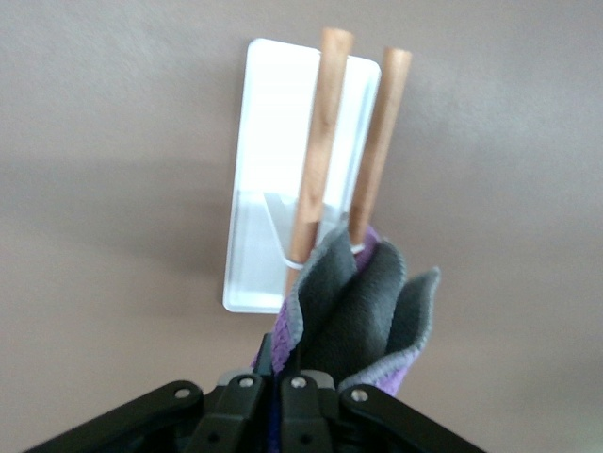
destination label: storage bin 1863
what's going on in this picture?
a black gripper is holding a folded grey and purple cloth above a plain beige surface, with a white rectangular tray and two wooden-handled utensils just beyond it.
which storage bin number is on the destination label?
the label says storage bin 1863.
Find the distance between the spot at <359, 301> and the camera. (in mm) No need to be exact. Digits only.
233
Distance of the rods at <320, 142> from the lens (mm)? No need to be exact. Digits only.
183
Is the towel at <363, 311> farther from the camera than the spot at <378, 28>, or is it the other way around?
spot at <378, 28>
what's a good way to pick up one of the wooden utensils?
grip it around its wooden handle
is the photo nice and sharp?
not really, it's a bit soft and grainy.
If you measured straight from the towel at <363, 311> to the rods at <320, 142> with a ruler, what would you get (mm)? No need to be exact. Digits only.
108
